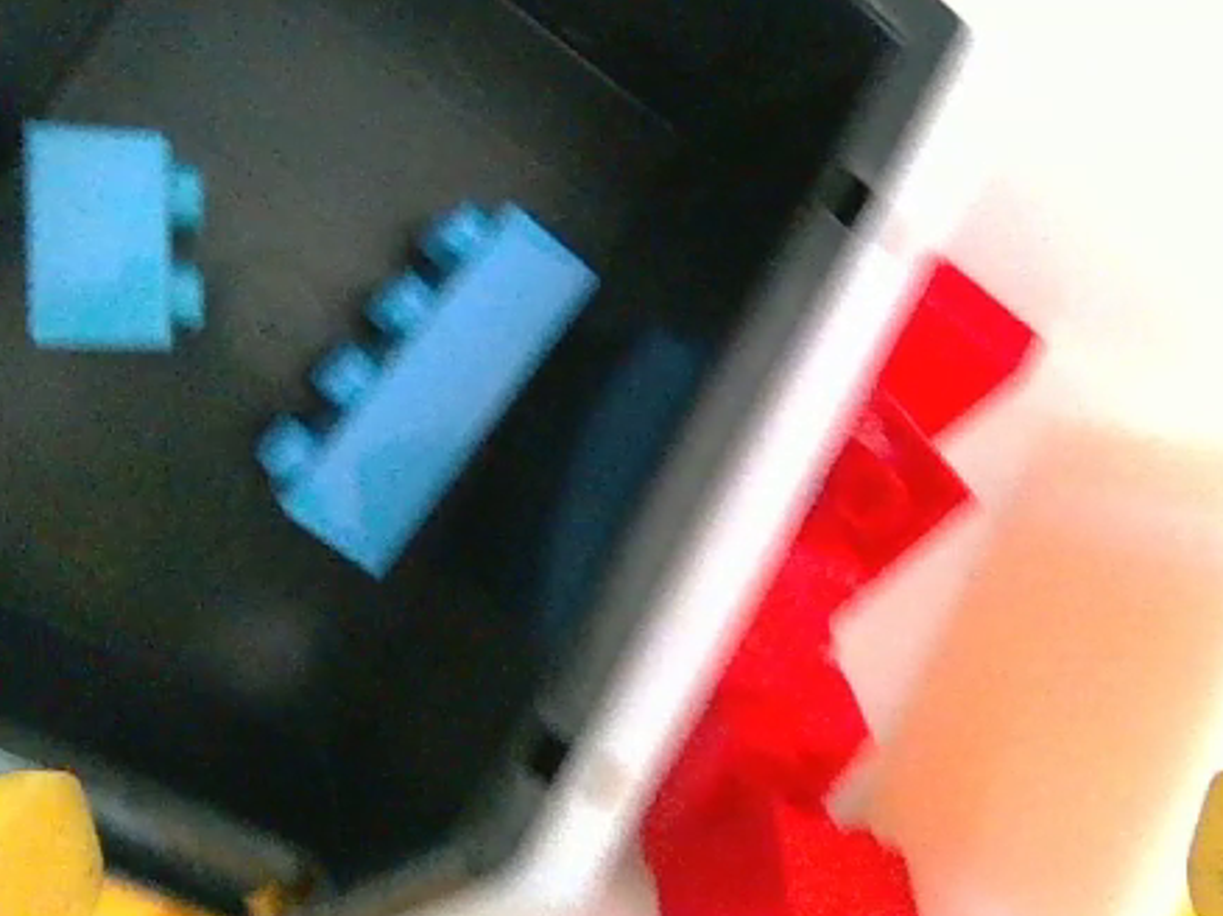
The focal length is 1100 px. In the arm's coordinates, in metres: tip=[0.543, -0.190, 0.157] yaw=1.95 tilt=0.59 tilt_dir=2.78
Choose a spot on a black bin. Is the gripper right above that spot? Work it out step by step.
Black bin: at (316, 48)
Going straight down, the gripper lands at: (362, 584)
Error right in the image ≈ -0.007 m
Error up in the image ≈ 0.101 m
Image right, in the arm's axes = (cos(yaw), sin(yaw)) = (cos(1.95), sin(1.95)) = (-0.370, 0.929)
Image up, in the arm's axes = (-sin(yaw), cos(yaw)) = (-0.929, -0.370)
Move = error right × image right + error up × image up = -0.007 × (-0.370, 0.929) + 0.101 × (-0.929, -0.370) = (-0.091, -0.044) m
Target = tip + move = (0.543, -0.190) + (-0.091, -0.044) = (0.452, -0.234) m
Length of the move = √((-0.091)² + (-0.044)²) = 0.101 m
Lined up (within 0.02 m)? 0.101 ≥ 0.02, so no
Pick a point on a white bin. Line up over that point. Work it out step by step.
White bin: at (1098, 635)
Going straight down, the gripper lands at: (362, 584)
Error right in the image ≈ 0.136 m
Error up in the image ≈ -0.013 m
Image right, in the arm's axes = (cos(yaw), sin(yaw)) = (cos(1.95), sin(1.95)) = (-0.370, 0.929)
Image up, in the arm's axes = (-sin(yaw), cos(yaw)) = (-0.929, -0.370)
Move = error right × image right + error up × image up = 0.136 × (-0.370, 0.929) + (-0.013) × (-0.929, -0.370) = (-0.038, 0.131) m
Target = tip + move = (0.543, -0.190) + (-0.038, 0.131) = (0.505, -0.059) m
Length of the move = √((-0.038)² + 0.131²) = 0.136 m
Lined up to begin with (within 0.02 m)? 0.136 ≥ 0.02, so no
